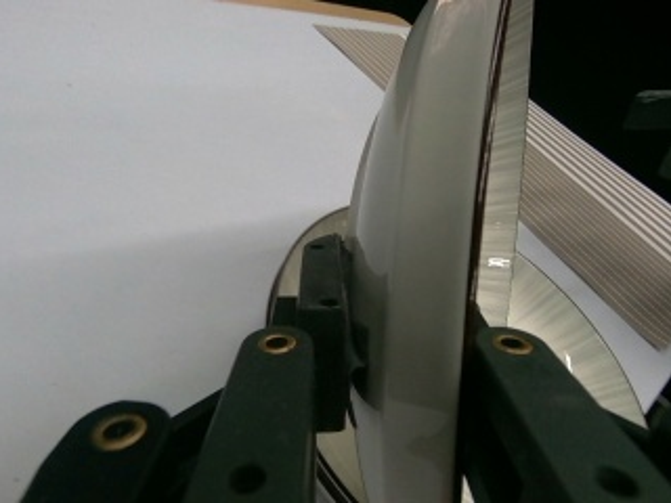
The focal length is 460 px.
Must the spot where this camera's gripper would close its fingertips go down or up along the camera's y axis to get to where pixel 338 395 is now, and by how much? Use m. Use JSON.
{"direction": "down", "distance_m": 0.018}

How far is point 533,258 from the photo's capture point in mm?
350

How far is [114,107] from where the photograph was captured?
0.913 feet

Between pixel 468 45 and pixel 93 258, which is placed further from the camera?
pixel 93 258

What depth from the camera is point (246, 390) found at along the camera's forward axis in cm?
6.1

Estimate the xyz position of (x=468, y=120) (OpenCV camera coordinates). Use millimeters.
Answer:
(20, -19, 68)

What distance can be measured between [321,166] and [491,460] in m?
0.28

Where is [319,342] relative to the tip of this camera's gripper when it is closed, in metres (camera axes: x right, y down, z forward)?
(-0.009, 0.009, -0.033)

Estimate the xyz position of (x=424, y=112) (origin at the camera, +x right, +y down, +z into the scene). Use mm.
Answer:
(13, -21, 69)

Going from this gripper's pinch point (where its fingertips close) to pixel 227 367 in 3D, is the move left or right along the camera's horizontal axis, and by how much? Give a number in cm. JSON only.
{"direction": "left", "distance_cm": 5.2}

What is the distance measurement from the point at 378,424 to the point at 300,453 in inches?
1.04

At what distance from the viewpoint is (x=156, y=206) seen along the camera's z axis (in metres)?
0.24

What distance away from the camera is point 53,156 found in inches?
9.14

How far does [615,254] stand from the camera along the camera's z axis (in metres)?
0.41

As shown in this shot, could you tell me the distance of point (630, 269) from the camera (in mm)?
402

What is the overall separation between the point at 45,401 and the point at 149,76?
0.24 m

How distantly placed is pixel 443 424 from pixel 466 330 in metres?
0.01

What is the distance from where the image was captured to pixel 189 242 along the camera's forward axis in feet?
0.75

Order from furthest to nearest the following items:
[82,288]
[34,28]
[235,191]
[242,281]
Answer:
[34,28] → [235,191] → [242,281] → [82,288]

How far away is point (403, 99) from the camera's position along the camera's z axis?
0.240 feet

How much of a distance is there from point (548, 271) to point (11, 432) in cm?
33.6

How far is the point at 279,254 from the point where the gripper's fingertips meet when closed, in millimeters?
140

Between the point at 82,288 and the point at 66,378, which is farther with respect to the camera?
the point at 82,288

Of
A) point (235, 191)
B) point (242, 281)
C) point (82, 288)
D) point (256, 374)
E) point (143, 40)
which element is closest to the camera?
point (256, 374)

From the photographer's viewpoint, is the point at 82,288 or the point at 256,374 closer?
the point at 256,374

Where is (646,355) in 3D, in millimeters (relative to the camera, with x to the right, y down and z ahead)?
(217, 73, 322)
